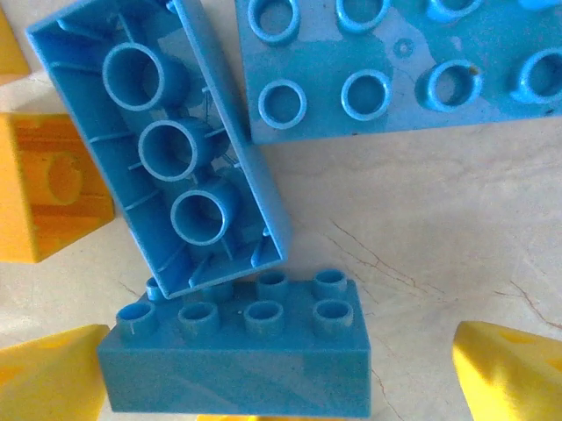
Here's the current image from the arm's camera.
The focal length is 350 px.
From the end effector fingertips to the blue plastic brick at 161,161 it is 6 centimetres.
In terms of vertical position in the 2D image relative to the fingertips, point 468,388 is further down.
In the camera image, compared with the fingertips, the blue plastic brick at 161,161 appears higher.
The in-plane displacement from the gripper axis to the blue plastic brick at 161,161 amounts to 3 centimetres to the left and 5 centimetres up.
